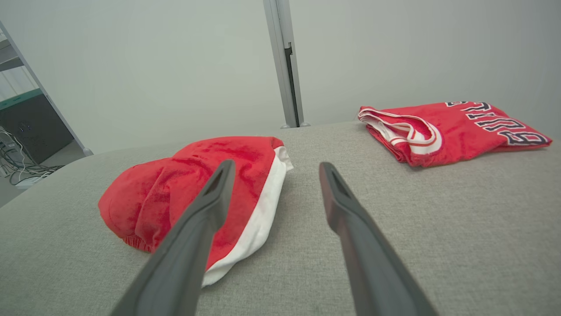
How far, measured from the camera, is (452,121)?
1.034ft

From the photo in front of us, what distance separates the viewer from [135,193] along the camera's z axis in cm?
19.5

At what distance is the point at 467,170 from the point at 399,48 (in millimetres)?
476

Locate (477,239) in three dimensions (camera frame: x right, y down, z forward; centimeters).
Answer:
(18.2, 7.9, 18.9)

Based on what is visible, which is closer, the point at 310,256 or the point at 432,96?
the point at 310,256

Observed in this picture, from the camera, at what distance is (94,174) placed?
456 millimetres

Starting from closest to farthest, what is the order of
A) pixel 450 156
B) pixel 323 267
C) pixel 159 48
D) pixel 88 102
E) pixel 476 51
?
pixel 323 267
pixel 450 156
pixel 476 51
pixel 159 48
pixel 88 102

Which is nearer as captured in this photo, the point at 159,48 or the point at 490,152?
the point at 490,152

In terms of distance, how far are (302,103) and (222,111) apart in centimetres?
28.9

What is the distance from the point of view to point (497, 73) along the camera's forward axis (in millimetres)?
586

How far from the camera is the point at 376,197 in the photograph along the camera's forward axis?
24.8 centimetres

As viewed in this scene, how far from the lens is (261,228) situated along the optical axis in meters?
0.20

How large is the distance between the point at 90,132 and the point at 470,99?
1471 millimetres

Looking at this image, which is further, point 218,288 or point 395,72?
point 395,72

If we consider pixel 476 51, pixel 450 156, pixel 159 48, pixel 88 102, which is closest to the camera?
pixel 450 156

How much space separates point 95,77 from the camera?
2.598ft

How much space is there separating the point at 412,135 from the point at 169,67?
76.1cm

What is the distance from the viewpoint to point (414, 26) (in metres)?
0.57

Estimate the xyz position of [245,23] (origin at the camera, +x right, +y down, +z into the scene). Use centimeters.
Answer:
(-9.7, -38.1, 62.6)

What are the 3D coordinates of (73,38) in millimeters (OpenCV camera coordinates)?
(-721, -405, 721)

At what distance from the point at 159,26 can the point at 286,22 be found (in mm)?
403

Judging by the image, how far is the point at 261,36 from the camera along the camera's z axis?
0.64 meters

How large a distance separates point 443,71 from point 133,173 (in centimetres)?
78.5
